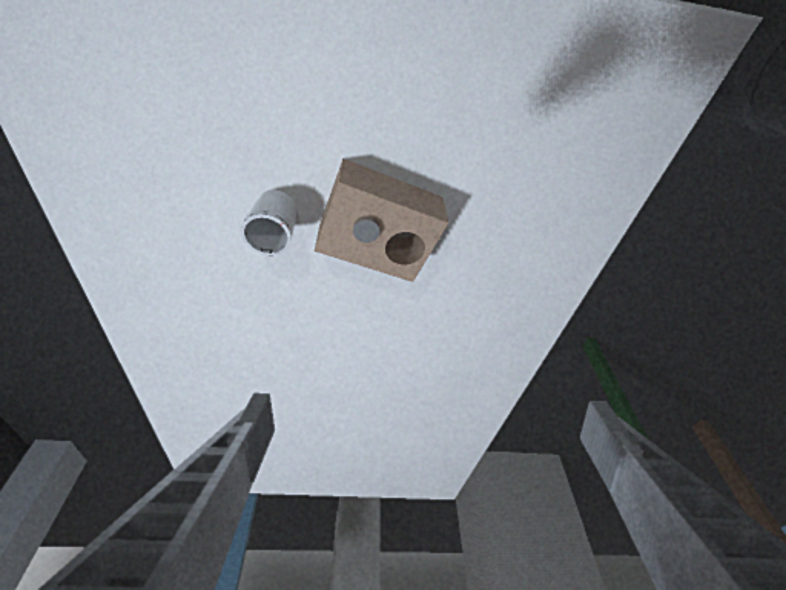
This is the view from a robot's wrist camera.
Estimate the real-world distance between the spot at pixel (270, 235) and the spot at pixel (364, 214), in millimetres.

Approximately 90 mm.

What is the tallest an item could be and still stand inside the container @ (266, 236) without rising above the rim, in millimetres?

Approximately 40 mm.

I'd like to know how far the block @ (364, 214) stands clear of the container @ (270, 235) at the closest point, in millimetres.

Approximately 19 mm.

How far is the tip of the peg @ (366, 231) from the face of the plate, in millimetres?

Approximately 6 mm.

